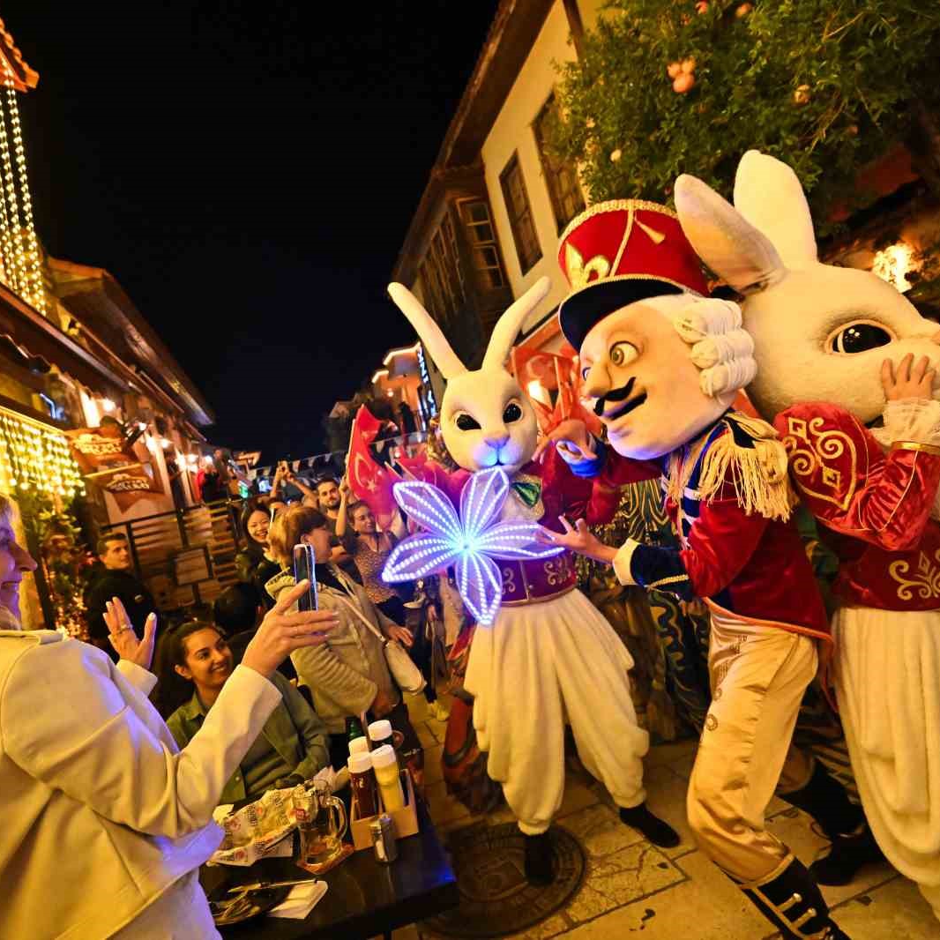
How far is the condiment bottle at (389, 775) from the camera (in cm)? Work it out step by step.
Opposite edges: (380, 745), (397, 812)
Real size ≈ 26.0 cm
Size in pixels = √((397 − 380)² + (812 − 745)²) = 69 px
Focal length ≈ 670 px
Depth = focal length × real size ÷ size in pixels = 670 × 26.0 ÷ 69 = 252.5 cm
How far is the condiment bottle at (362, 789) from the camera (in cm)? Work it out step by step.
Opposite edges: (358, 752), (368, 819)
Real size ≈ 25.7 cm
Size in pixels = √((368 − 358)² + (819 − 752)²) = 68 px
Depth = focal length × real size ÷ size in pixels = 670 × 25.7 ÷ 68 = 253.2 cm
